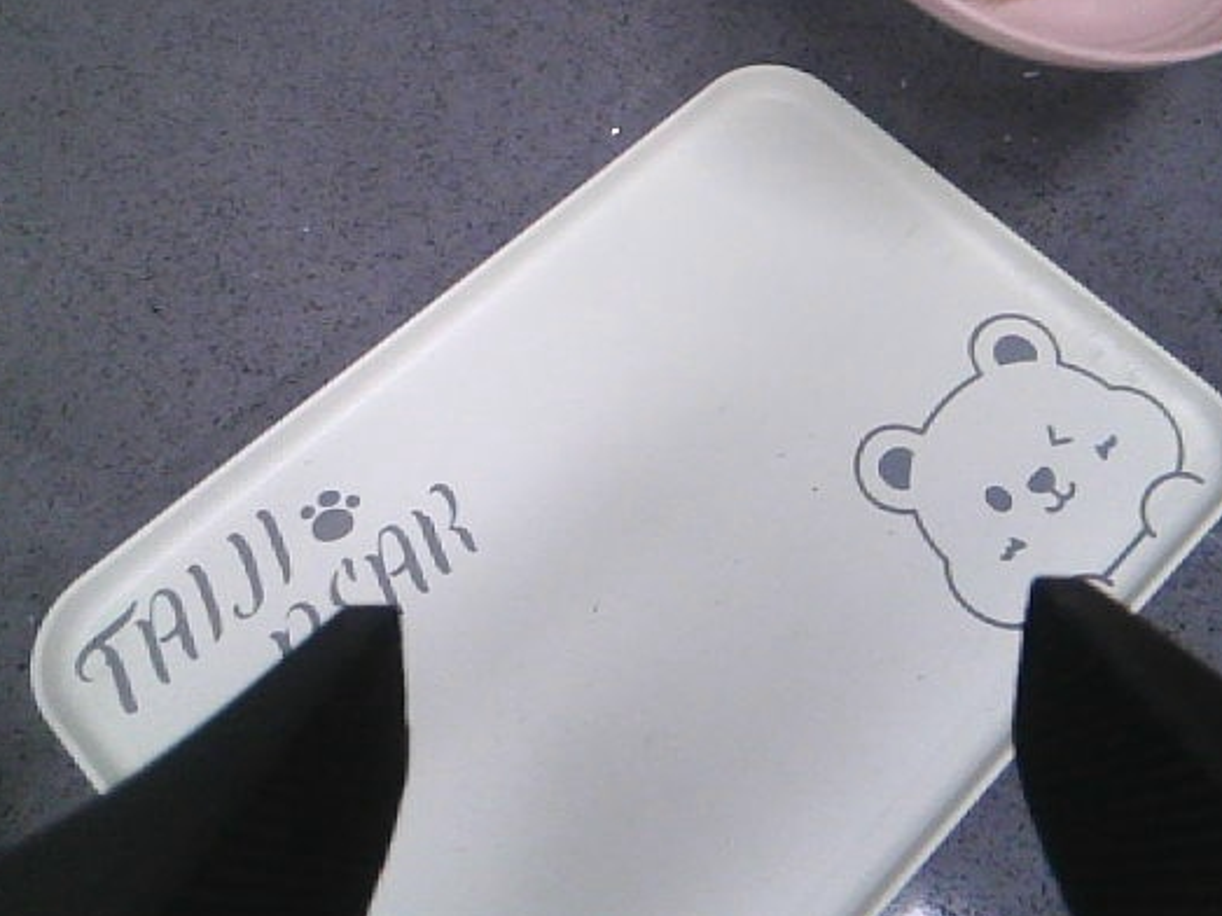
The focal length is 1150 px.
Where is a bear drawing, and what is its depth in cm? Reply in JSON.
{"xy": [1043, 470], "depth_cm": 43.6}
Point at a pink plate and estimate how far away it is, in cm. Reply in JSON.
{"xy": [1111, 22], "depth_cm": 47.2}
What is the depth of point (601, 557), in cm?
41.8
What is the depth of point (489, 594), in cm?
41.2
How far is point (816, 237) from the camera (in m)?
0.475
